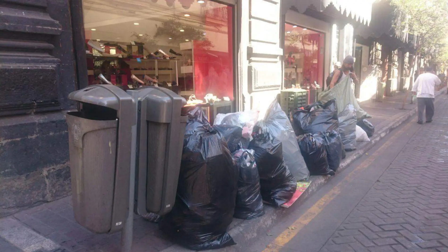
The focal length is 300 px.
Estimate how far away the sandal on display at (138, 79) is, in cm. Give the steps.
Edge pixels: (131, 74), (144, 84)
Actual span ≈ 29.4 cm
Span in pixels = √((144 − 131)² + (84 − 74)²) = 16 px
Distance from the camera = focal length × actual span / span in pixels = 300 × 29.4 / 16 = 551.2 cm
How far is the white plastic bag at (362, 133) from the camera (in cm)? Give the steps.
Edge pixels: (357, 125), (357, 141)
Actual span ≈ 33.5 cm
Span in pixels = 141 − 125 = 16 px
Distance from the camera = focal length × actual span / span in pixels = 300 × 33.5 / 16 = 628.1 cm
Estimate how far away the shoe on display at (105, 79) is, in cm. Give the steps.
Edge pixels: (100, 73), (112, 84)
Actual span ≈ 20.4 cm
Span in pixels = √((112 − 100)² + (84 − 73)²) = 16 px
Distance from the camera = focal length × actual span / span in pixels = 300 × 20.4 / 16 = 382.5 cm
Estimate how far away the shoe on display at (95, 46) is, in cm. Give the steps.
Edge pixels: (87, 42), (104, 51)
Actual span ≈ 32.3 cm
Span in pixels = √((104 − 87)² + (51 − 42)²) = 19 px
Distance from the camera = focal length × actual span / span in pixels = 300 × 32.3 / 19 = 510.0 cm
